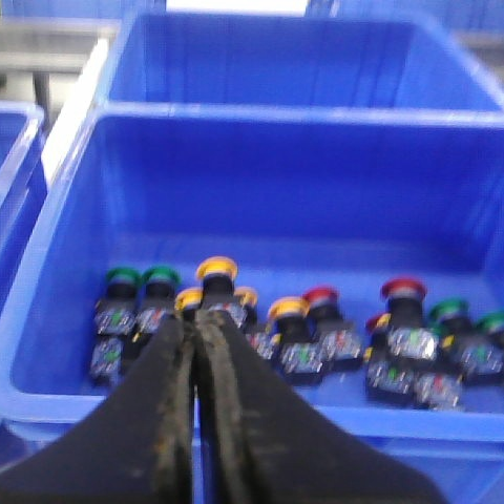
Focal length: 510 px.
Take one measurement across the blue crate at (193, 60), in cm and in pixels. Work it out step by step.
Real size ≈ 43.4 cm
Opposite edges: (112, 56), (488, 71)
Size in pixels = √((488 − 112)² + (71 − 56)²) = 376 px
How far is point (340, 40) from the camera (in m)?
0.766
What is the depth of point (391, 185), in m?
0.535
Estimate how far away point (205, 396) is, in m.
0.106
